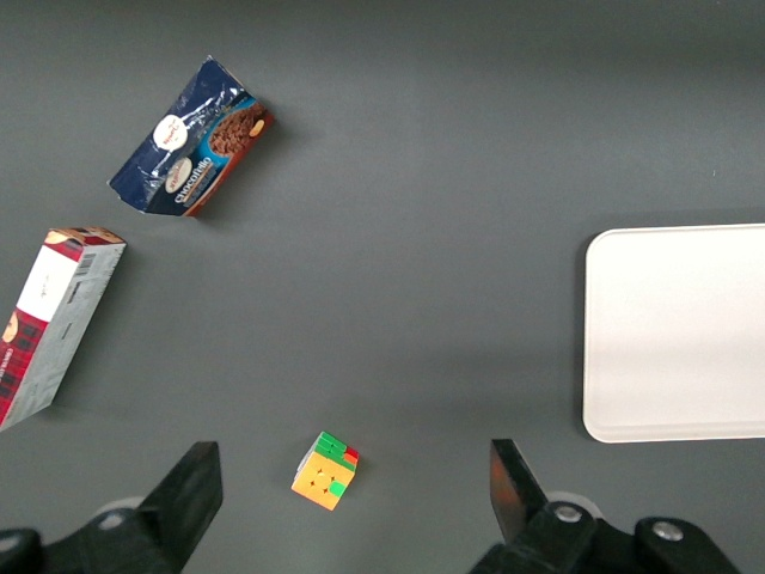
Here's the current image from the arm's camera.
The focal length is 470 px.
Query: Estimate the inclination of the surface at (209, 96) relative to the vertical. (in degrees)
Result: 72
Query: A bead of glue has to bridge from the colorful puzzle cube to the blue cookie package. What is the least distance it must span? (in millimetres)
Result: 297
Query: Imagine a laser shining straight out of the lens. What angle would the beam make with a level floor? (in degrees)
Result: 83
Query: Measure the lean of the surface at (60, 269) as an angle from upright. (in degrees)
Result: 78
